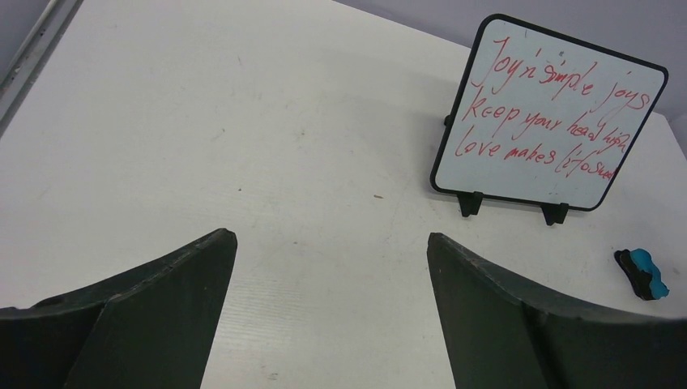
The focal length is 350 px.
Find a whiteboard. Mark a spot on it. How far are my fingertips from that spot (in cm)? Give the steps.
Where the fingertips would meet: pixel (329, 238), depth ≈ 14.9 cm
Whiteboard: pixel (556, 99), depth ≈ 43.2 cm
Forward = object depth - fingertip depth = 43.2 - 14.9 = 28.3 cm
Right of the fingertips ≈ 27.3 cm
Down from the fingertips ≈ -14.1 cm
Straight-line distance = √(forward² + right² + down²) = √(28.3² + 27.3² + (-14.1)²) = 41.8 cm
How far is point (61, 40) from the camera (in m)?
0.40
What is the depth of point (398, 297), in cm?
39.1
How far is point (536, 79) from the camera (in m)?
0.41
